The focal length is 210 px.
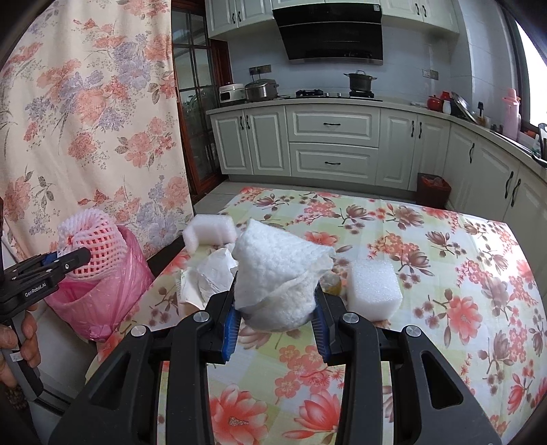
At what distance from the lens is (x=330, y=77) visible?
1593 millimetres

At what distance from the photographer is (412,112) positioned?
1.115 meters

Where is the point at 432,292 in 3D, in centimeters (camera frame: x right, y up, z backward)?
(24.4, -10.2, -24.6)

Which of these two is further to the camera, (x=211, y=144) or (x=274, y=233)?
(x=211, y=144)

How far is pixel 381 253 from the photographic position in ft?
1.087

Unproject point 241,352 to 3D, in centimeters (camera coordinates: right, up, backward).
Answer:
(-4.2, -15.7, -22.9)

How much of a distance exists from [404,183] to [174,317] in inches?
69.09

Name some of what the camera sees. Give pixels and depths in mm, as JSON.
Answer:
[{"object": "crumpled white tissue wad", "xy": [277, 274], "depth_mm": 84}]

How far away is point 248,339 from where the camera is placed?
0.243m

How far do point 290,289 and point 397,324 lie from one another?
0.774 feet

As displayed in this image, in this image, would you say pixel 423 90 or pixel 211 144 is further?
pixel 211 144

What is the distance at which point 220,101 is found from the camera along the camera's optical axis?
5.871 ft

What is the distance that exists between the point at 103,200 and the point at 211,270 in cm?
44.9

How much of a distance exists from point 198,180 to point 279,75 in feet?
4.510

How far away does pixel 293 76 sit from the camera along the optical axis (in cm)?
171.9

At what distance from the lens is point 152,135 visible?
557 millimetres

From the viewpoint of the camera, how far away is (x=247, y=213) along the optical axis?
485 mm

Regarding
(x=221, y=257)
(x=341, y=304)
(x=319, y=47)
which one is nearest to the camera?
(x=341, y=304)
